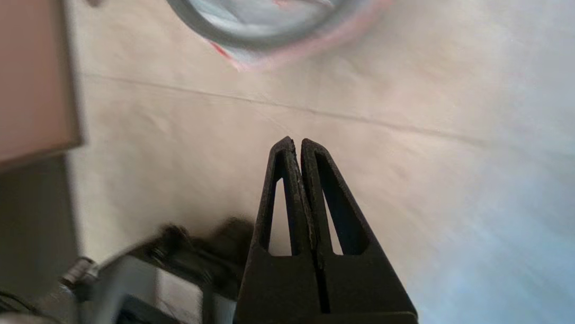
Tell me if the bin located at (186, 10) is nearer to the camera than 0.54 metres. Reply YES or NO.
YES
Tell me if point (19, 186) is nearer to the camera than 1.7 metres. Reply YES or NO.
YES
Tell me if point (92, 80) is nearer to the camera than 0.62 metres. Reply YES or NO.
NO
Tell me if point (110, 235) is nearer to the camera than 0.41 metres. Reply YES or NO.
NO
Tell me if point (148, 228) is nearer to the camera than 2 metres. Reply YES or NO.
YES
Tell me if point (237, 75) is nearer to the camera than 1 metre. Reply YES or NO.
YES
